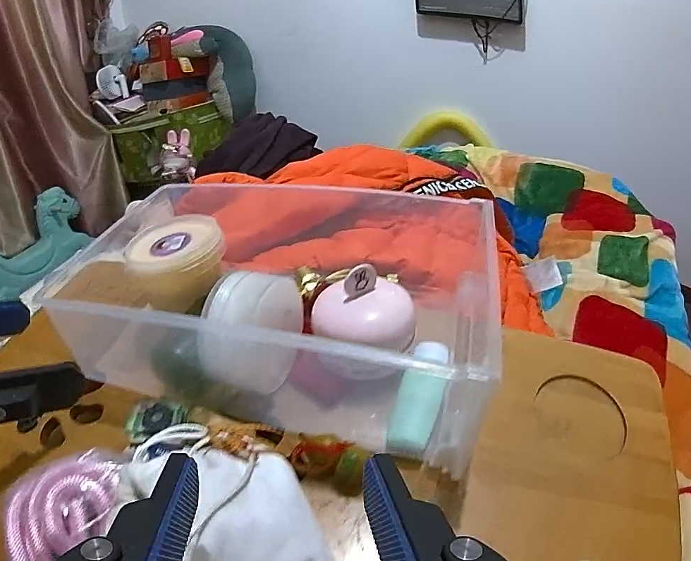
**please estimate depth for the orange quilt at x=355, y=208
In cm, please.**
approximately 30.6 centimeters

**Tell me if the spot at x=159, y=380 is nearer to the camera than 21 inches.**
yes

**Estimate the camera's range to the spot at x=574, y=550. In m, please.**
approximately 0.166 meters

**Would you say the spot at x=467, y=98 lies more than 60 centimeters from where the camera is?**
yes

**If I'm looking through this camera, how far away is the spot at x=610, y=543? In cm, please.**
approximately 16.6 centimeters

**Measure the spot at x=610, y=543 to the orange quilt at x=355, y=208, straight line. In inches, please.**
approximately 10.4 inches

